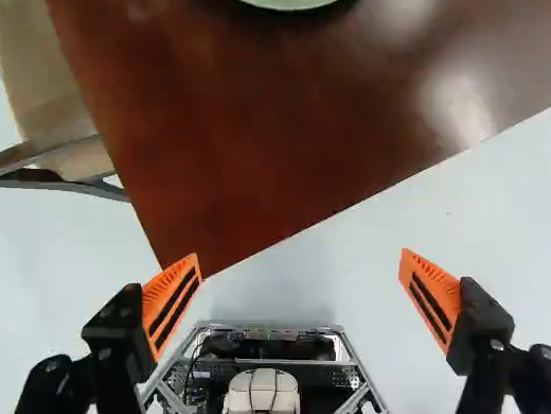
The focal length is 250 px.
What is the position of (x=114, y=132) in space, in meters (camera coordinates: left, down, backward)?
(0.173, -0.081, -0.295)

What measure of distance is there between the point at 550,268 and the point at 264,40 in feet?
4.664

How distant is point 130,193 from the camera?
0.954ft

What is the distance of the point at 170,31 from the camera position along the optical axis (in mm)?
301

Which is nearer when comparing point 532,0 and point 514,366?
point 514,366

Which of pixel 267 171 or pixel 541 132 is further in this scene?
pixel 541 132

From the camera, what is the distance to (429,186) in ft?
3.172

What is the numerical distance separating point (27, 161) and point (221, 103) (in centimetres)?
38.5

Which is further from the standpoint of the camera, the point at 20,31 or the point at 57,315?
the point at 57,315

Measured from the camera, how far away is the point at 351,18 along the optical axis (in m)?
0.298

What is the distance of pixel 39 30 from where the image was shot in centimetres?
55.6

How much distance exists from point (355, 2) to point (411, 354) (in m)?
1.146

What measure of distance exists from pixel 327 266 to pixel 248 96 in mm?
798

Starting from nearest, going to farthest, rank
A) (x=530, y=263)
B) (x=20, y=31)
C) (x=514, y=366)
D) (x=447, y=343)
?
(x=514, y=366)
(x=447, y=343)
(x=20, y=31)
(x=530, y=263)

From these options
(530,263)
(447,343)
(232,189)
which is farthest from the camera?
(530,263)

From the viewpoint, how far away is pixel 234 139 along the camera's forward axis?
0.292 metres

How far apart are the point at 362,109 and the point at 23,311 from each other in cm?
129.9

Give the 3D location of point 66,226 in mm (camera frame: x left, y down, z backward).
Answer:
(737, 70, -979)

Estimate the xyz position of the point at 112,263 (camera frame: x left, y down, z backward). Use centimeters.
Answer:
(57.4, 20.3, -97.1)

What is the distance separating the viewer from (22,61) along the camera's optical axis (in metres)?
0.562

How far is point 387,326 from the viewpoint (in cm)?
95.5

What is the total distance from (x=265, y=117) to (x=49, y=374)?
0.261 metres

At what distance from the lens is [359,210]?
977 millimetres
